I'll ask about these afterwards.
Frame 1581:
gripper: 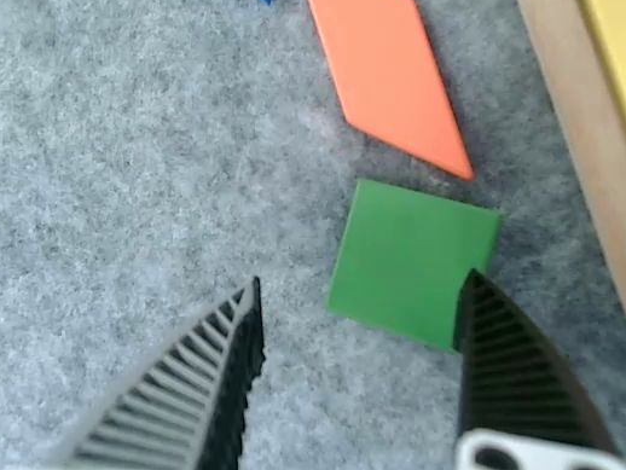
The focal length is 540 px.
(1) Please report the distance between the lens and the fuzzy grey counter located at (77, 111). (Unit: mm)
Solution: approx. 172 millimeters
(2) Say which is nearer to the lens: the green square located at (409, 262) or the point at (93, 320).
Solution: the green square located at (409, 262)
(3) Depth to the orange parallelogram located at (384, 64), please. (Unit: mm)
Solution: approx. 136 millimeters
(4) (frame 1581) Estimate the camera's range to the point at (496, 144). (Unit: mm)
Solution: approx. 137 millimeters
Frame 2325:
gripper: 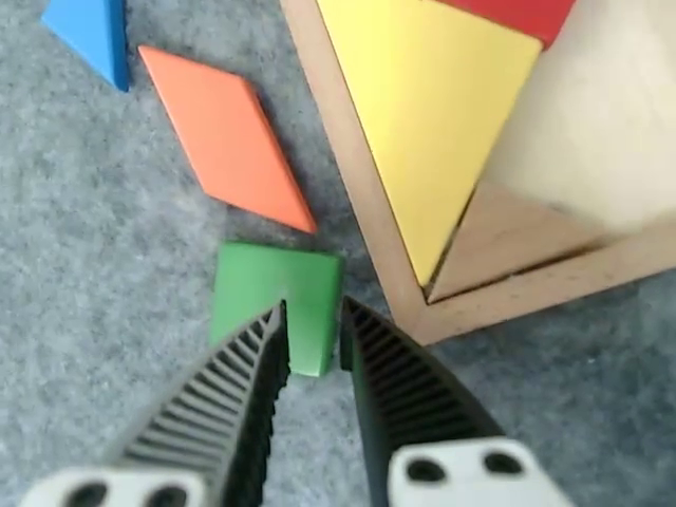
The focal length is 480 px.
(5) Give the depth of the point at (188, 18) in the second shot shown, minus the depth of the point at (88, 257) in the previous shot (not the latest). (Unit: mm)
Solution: -26 millimeters
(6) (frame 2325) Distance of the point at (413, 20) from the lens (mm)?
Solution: approx. 126 millimeters
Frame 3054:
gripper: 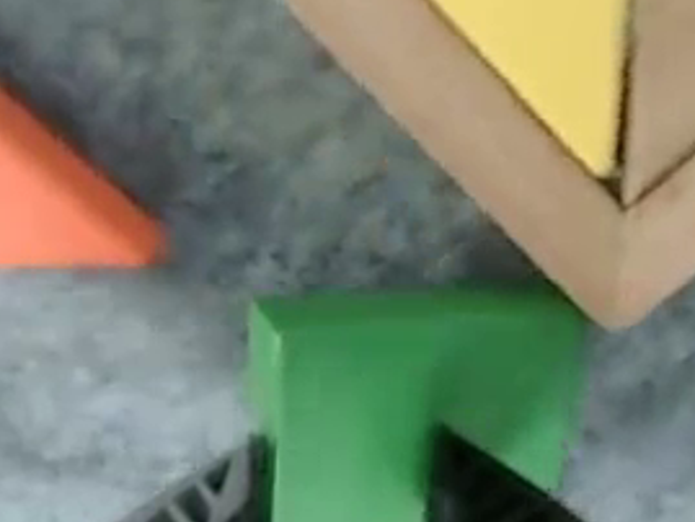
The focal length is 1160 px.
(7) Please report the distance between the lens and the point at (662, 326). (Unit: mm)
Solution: approx. 126 millimeters
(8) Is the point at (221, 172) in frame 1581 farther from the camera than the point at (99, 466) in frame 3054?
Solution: yep
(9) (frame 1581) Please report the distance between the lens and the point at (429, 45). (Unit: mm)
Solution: approx. 134 millimeters
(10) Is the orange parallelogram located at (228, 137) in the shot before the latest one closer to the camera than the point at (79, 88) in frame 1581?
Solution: yep
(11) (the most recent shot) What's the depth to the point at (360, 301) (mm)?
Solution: approx. 122 millimeters
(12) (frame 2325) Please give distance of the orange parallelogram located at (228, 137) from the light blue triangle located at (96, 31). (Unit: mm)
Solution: approx. 53 millimeters
